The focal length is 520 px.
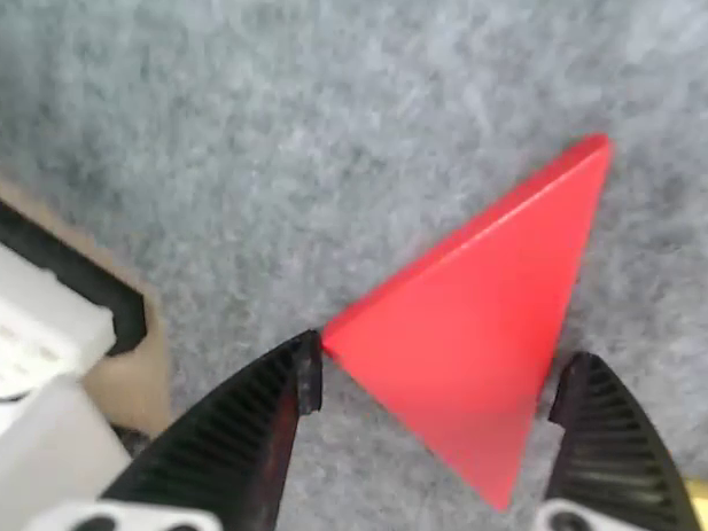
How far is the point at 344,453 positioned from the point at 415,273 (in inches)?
2.50

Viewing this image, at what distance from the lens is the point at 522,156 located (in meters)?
0.096

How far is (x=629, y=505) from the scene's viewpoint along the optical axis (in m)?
0.077

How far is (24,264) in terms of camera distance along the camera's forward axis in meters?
0.120

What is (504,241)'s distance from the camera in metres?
0.097

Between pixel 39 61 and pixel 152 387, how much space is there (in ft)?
0.275

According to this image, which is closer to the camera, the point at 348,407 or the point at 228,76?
the point at 228,76

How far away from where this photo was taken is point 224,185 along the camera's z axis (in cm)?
10.9

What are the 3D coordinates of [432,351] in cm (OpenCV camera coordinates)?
(1.7, 1.9, 11.2)

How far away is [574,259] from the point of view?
9.8 centimetres

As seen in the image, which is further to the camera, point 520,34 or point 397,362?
point 397,362

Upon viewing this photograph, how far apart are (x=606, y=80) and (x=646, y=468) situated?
6.5 cm

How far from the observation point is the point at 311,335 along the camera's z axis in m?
0.117

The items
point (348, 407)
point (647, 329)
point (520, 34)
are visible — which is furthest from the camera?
point (348, 407)

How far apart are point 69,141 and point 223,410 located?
0.214ft

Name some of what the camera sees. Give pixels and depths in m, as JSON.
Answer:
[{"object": "red triangle", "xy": [477, 323], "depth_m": 0.107}]

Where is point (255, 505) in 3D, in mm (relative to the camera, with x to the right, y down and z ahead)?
(-16, 38, 82)

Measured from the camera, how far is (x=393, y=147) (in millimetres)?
99
